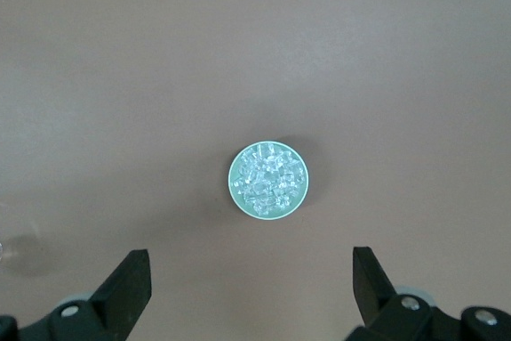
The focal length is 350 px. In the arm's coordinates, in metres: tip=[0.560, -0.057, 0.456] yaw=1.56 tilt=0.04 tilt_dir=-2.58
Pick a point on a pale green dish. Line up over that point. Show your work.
Pale green dish: at (236, 198)
Where the gripper would land: (271, 143)
Error right in the picture ≈ -0.060 m
Error up in the picture ≈ -0.091 m
Picture right, in the arm's axes = (cos(yaw), sin(yaw)) = (cos(1.56), sin(1.56)) = (0.011, 1.000)
Picture up, in the arm's axes = (-sin(yaw), cos(yaw)) = (-1.000, 0.011)
Move = error right · picture right + error up · picture up = -0.060 · (0.011, 1.000) + (-0.091) · (-1.000, 0.011) = (0.090, -0.061) m
Target = tip + move = (0.560, -0.057) + (0.090, -0.061) = (0.650, -0.118) m
Length of the move = √(0.090² + (-0.061)²) = 0.109 m
Lined up before the move (within 0.02 m)? 0.109 ≥ 0.02, so no
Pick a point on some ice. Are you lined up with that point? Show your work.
Ice: at (269, 179)
Where the gripper would land: (271, 143)
Error right in the picture ≈ -0.004 m
Error up in the picture ≈ -0.061 m
Picture right, in the arm's axes = (cos(yaw), sin(yaw)) = (cos(1.56), sin(1.56)) = (0.011, 1.000)
Picture up, in the arm's axes = (-sin(yaw), cos(yaw)) = (-1.000, 0.011)
Move = error right · picture right + error up · picture up = -0.004 · (0.011, 1.000) + (-0.061) · (-1.000, 0.011) = (0.061, -0.005) m
Target = tip + move = (0.560, -0.057) + (0.061, -0.005) = (0.621, -0.062) m
Length of the move = √(0.061² + (-0.005)²) = 0.061 m
Lined up (within 0.02 m)? 0.061 ≥ 0.02, so no
